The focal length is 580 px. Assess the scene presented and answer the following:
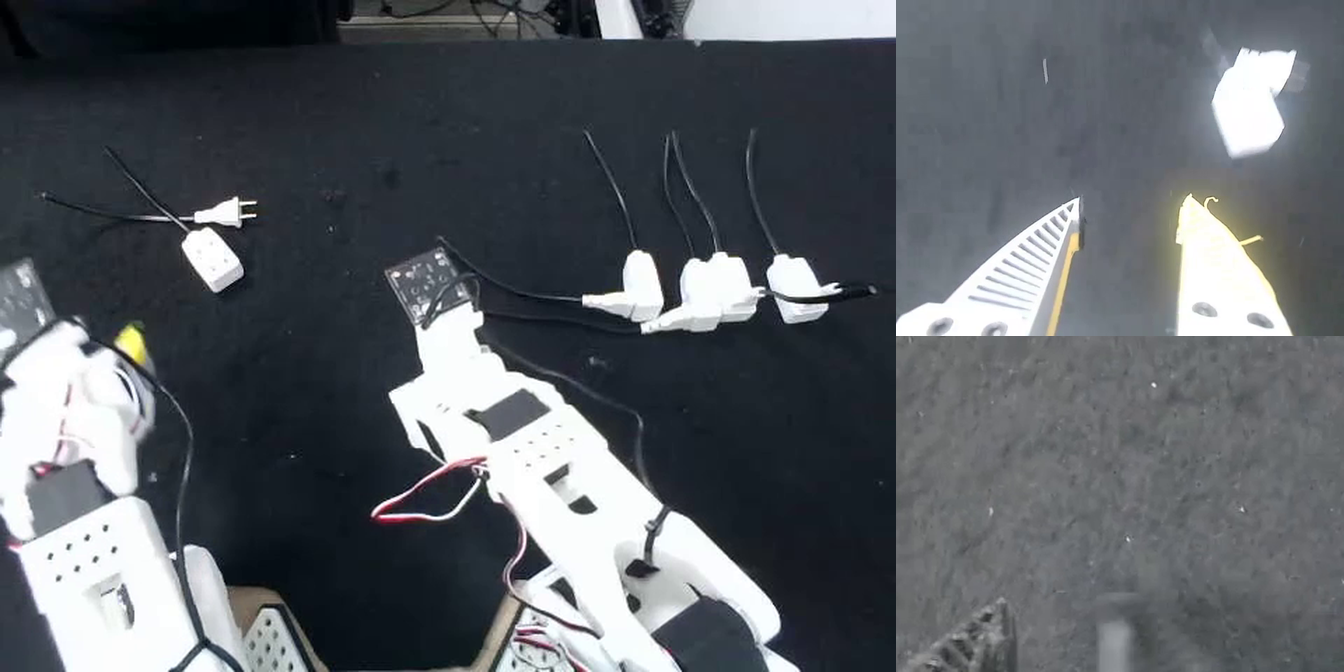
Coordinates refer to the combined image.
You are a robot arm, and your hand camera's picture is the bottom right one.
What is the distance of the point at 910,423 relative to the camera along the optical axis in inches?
6.06

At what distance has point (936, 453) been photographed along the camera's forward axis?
15.3cm

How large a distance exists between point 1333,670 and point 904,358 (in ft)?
0.451

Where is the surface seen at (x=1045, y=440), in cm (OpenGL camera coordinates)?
(-2.0, 1.7, -15.5)

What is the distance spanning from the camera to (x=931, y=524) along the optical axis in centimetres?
15.1

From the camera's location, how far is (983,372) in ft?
0.511

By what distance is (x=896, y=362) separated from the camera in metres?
0.155

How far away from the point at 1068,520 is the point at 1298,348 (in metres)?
0.074

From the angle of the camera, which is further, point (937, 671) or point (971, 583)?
point (971, 583)

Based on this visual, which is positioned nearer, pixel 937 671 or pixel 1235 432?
pixel 937 671

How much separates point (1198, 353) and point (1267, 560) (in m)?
0.057

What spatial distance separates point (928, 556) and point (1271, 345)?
0.105 m

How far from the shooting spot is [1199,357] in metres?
0.158

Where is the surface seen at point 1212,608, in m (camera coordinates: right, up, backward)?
(0.024, -0.027, -0.151)

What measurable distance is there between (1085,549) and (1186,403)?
0.047 m

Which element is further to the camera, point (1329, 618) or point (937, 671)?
point (1329, 618)

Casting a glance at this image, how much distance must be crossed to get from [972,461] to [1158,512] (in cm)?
5.1

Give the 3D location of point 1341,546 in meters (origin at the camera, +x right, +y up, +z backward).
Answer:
(0.056, -0.011, -0.154)

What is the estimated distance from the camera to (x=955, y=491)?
15.3 centimetres

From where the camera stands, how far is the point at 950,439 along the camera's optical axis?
0.505ft

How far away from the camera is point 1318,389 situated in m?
0.158
